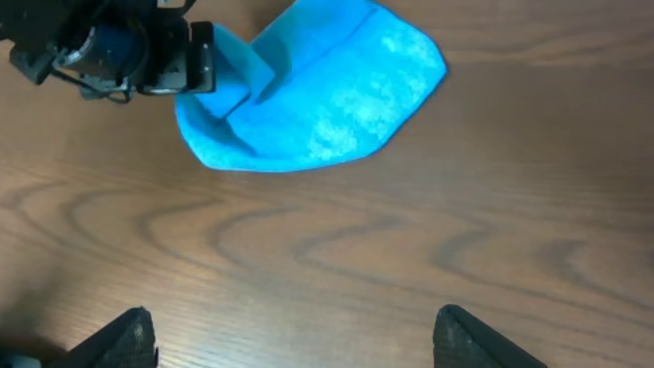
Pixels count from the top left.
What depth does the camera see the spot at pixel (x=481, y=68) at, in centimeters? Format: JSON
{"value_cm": 47.2}
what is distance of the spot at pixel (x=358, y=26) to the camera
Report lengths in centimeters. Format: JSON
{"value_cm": 50.5}
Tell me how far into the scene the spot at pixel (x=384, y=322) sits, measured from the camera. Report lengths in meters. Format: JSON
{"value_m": 0.408}
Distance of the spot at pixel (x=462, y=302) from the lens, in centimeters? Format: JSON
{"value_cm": 40.2}
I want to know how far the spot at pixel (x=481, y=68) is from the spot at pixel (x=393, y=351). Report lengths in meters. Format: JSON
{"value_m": 0.301}
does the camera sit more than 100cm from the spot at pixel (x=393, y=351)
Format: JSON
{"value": false}
